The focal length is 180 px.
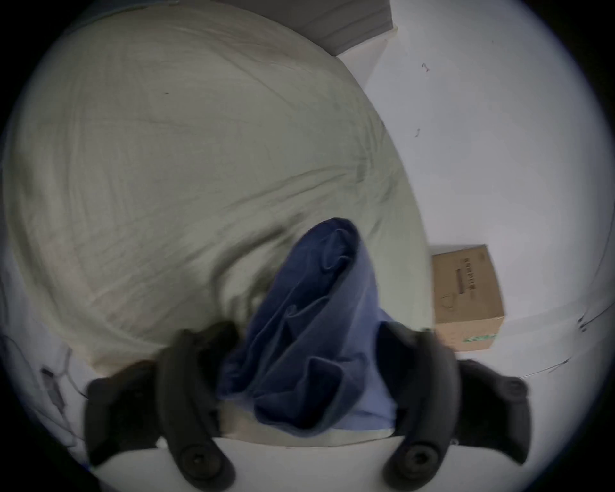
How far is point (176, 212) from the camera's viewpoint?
0.246ft

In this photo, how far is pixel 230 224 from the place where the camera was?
98 millimetres

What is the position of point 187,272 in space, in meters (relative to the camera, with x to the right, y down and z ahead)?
(-0.058, 0.013, 0.076)

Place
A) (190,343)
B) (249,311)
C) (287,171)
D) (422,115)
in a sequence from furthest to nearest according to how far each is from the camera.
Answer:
(422,115), (287,171), (249,311), (190,343)

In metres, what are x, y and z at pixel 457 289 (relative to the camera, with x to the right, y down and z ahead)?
(0.971, 0.274, 0.904)

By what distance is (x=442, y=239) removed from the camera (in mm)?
1111

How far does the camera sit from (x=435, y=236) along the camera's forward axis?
112.8cm

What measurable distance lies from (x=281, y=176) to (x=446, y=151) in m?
1.111

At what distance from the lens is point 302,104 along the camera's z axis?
0.608 feet

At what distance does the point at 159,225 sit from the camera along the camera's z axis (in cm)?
6.8

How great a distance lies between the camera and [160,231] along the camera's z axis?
6.8 centimetres

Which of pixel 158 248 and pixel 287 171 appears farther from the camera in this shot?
pixel 287 171

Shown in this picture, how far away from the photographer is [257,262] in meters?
0.108

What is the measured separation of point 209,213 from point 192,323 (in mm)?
58

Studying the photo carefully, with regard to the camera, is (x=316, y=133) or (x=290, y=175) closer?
(x=290, y=175)

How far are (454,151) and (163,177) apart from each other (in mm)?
1211

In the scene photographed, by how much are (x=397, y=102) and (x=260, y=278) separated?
43.06 inches

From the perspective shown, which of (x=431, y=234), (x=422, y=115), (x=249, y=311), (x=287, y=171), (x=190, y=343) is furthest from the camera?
(x=431, y=234)

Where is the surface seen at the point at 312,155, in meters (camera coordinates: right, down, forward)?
(0.005, -0.096, 0.176)

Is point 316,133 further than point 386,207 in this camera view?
No

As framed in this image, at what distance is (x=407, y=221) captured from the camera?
0.538 meters

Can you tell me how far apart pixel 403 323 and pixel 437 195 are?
0.992 meters

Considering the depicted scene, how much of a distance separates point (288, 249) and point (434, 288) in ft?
4.211
